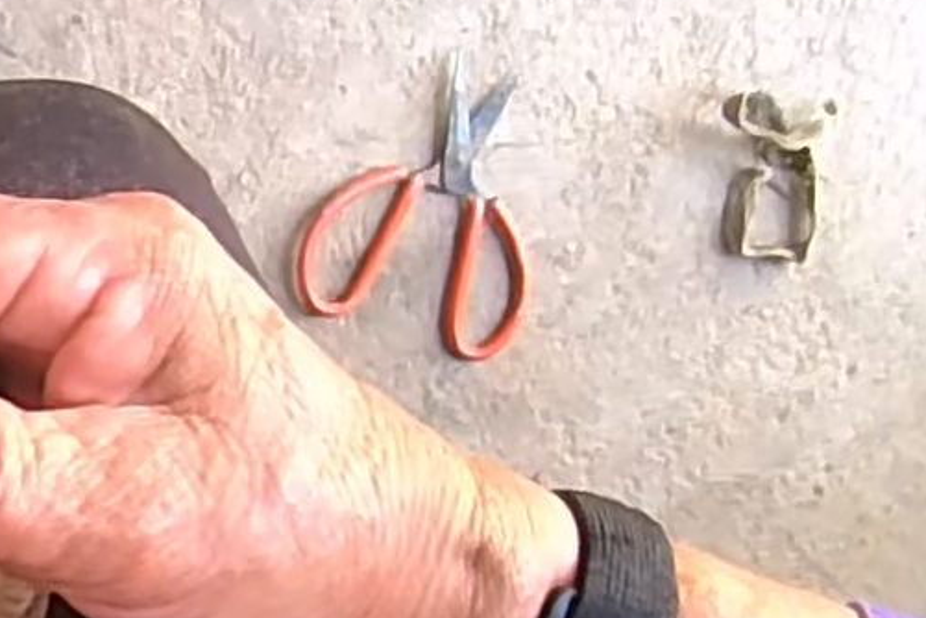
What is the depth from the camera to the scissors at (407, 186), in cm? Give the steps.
Opposite edges: (455, 53), (455, 359)
Physical size parallel to the image plane ≈ 17.8 cm
Apparent size = 359 - 53 = 306 px
Focal length ≈ 1280 px
Depth = focal length * physical size / apparent size = 1280 * 17.8 / 306 = 74.5 cm
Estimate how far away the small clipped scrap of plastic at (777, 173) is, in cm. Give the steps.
Opposite edges: (764, 90), (764, 261)
Physical size parallel to the image plane ≈ 10.5 cm
Apparent size = 261 - 90 = 171 px
Depth = focal length * physical size / apparent size = 1280 * 10.5 / 171 = 78.6 cm
